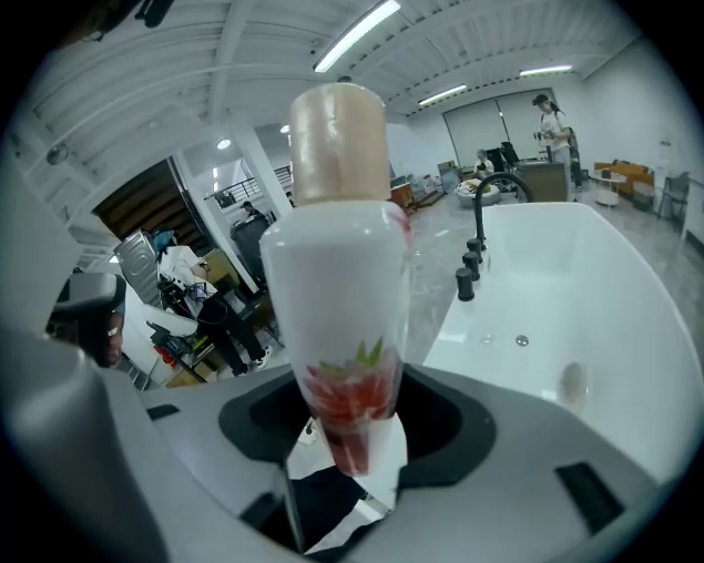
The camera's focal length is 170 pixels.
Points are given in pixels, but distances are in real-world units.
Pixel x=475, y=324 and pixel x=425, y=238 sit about 2.23 meters from each other.
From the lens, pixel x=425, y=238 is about 2.31 meters away.
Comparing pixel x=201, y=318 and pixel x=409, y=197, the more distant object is pixel x=409, y=197.
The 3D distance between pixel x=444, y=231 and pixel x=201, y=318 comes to 3.11 meters.
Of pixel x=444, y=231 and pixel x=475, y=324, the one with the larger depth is pixel x=444, y=231.
